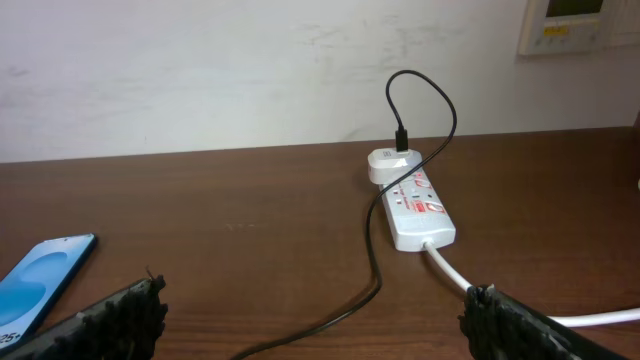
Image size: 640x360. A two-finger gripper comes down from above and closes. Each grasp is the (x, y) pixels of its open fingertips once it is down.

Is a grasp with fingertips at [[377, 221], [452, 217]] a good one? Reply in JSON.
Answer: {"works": true}

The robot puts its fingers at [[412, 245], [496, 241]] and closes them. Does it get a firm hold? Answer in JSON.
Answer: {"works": false, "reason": "finger_hits_object"}

